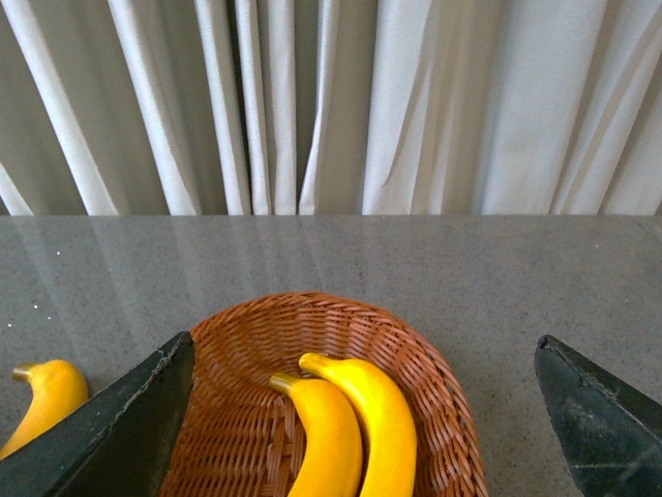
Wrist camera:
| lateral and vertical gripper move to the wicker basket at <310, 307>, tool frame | Left by 27 mm, down by 156 mm. |
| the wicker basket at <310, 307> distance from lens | 368 mm. |
